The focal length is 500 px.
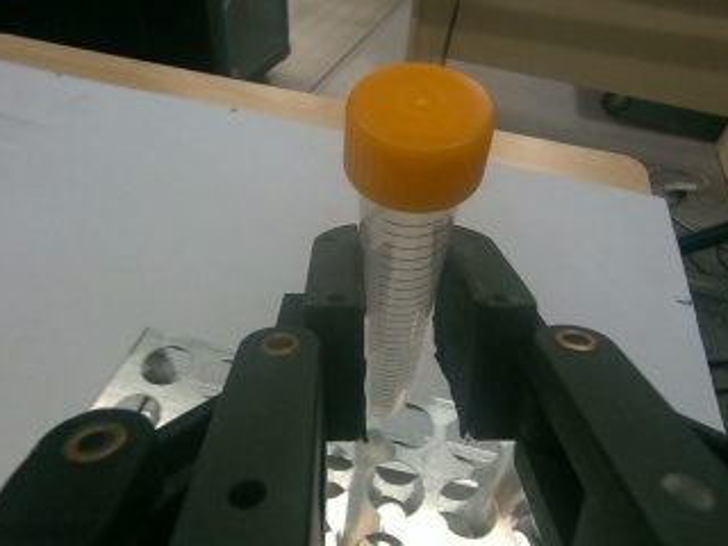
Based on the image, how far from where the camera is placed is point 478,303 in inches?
2.96

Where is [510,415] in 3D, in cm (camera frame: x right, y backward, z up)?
(2.4, -8.0, -2.3)

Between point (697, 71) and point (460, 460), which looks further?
point (697, 71)

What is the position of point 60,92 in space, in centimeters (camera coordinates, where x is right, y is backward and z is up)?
(-30.0, -48.5, 17.9)

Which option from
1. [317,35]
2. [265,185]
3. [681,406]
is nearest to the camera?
[681,406]

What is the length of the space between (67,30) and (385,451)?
1527 millimetres

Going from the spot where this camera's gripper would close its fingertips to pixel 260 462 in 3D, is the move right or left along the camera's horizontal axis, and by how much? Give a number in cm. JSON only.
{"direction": "left", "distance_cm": 2.0}

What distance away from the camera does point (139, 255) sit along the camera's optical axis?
0.33 meters

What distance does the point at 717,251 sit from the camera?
148.2cm

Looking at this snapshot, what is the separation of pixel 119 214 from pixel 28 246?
0.06m

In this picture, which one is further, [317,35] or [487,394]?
[317,35]

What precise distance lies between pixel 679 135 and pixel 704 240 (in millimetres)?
904

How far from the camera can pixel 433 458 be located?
6.50 inches

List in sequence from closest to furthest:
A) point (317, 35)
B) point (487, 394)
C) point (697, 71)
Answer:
1. point (487, 394)
2. point (697, 71)
3. point (317, 35)

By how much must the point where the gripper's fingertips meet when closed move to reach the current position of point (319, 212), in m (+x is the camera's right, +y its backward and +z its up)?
(-0.042, -0.263, 0.052)

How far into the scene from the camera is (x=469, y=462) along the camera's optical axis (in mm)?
165

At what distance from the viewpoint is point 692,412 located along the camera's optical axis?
0.887 feet

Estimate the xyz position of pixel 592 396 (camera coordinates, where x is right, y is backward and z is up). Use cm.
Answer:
(2.8, -6.0, -1.5)

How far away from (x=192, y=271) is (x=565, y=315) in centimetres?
24.3

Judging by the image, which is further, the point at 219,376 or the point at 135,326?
the point at 135,326

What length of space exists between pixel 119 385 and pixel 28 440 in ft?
0.33

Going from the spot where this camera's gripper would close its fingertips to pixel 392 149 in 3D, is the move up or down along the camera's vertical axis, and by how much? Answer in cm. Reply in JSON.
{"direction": "up", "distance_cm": 2.1}

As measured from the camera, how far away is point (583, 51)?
4.450ft

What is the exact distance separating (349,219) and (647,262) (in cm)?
21.9

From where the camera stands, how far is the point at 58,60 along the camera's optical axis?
57.9 cm

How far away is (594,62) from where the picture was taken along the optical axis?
4.475 ft

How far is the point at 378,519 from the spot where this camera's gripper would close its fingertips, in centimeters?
7.9
